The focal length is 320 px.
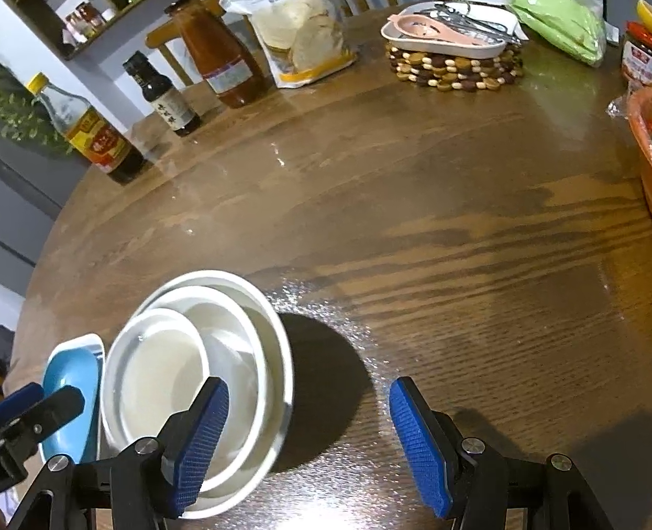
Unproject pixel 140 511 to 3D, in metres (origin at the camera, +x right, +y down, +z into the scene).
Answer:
(-0.039, 0.051, 0.045)

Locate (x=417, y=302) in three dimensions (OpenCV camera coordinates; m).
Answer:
(0.056, 0.022, 0.190)

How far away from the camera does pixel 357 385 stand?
17.8 cm

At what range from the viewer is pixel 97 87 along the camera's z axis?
3.278ft

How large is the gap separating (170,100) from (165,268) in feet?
0.850

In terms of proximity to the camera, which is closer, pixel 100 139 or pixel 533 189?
pixel 533 189

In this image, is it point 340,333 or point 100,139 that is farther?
point 100,139

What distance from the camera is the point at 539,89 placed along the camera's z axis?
24.8 cm

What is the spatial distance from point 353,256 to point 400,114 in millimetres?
162

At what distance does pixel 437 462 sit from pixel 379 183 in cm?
21.2

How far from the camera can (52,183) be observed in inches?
38.36

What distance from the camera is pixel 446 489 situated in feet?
0.199

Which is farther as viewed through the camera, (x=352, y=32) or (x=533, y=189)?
(x=352, y=32)

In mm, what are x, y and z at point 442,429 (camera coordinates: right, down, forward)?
(35, 48, 82)

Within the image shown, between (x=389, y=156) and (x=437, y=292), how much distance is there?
0.129m

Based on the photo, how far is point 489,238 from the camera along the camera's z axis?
0.193 meters

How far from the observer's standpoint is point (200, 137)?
0.403 meters

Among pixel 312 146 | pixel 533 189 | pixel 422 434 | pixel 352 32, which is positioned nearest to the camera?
pixel 422 434

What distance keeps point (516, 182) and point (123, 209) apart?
468mm

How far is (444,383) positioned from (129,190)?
477 millimetres

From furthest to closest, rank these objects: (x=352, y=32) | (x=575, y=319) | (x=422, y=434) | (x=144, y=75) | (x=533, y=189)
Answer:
(x=352, y=32) > (x=144, y=75) > (x=533, y=189) > (x=575, y=319) > (x=422, y=434)

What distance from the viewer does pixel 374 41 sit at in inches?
15.52

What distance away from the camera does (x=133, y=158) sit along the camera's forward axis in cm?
41.7
